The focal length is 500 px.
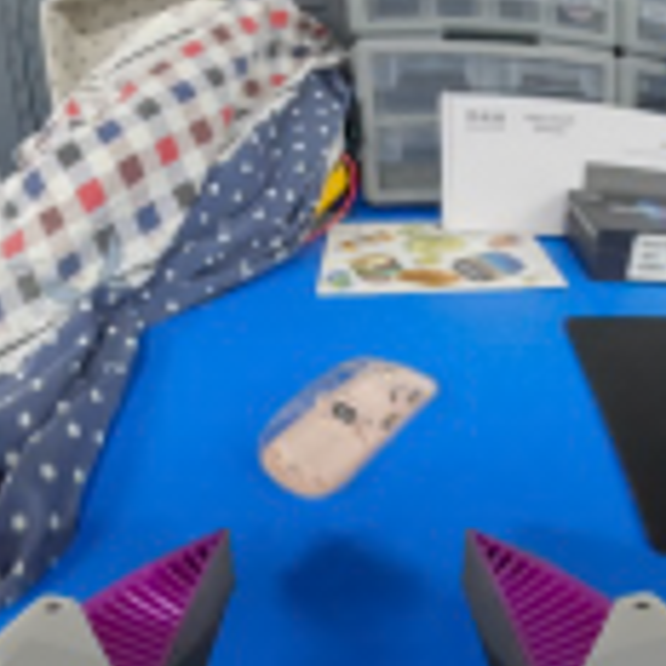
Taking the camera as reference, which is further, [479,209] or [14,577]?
[479,209]

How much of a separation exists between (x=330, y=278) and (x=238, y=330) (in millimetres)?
100

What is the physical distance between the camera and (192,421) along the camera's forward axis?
0.991ft

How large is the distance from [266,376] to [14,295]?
202 millimetres

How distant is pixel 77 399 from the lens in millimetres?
277

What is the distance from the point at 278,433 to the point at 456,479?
10.1cm

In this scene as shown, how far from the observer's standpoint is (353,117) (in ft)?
1.69

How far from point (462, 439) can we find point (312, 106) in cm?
35.4

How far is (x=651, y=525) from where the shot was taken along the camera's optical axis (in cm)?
20.0

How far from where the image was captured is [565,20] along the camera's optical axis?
0.41 meters

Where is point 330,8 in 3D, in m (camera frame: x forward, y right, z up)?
(0.567, -0.005, 0.431)

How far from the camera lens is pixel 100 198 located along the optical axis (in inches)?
13.14

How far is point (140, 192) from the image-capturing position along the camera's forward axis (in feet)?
1.17

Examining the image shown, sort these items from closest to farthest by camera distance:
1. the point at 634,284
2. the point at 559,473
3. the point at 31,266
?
the point at 559,473 → the point at 31,266 → the point at 634,284

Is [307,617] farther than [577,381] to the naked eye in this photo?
No

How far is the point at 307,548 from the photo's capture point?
22.2 centimetres

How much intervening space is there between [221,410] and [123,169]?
0.20 metres

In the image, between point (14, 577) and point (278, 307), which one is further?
point (278, 307)

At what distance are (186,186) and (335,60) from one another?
232 mm

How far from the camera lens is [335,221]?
0.54 meters

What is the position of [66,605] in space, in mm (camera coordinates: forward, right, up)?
(93, -63, -64)

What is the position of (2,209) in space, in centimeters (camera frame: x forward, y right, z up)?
(32.9, -26.4, 10.0)

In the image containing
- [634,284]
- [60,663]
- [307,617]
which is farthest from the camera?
[634,284]
